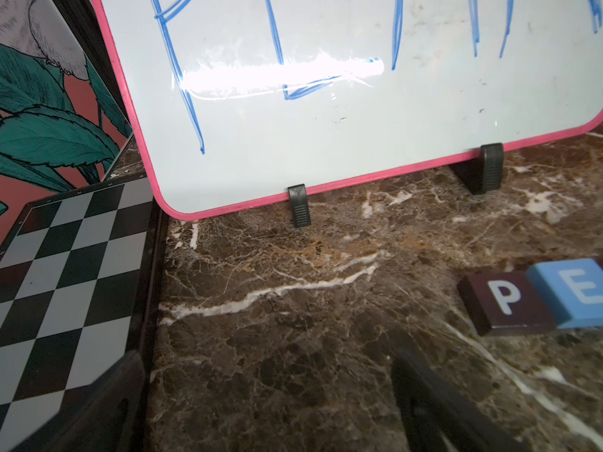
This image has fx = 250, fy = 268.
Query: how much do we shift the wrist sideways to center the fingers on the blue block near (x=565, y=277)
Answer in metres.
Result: Roughly 0.163 m right for the blue block near (x=565, y=277).
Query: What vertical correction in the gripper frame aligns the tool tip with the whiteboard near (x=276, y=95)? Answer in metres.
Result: The up/down move of the end effector in its own frame that lines it up with the whiteboard near (x=276, y=95) is 0.081 m up.
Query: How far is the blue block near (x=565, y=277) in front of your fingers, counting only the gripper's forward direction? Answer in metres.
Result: About 0.047 m along the axis.
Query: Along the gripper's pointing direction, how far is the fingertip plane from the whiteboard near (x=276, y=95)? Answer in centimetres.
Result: The whiteboard near (x=276, y=95): 13.7 cm.
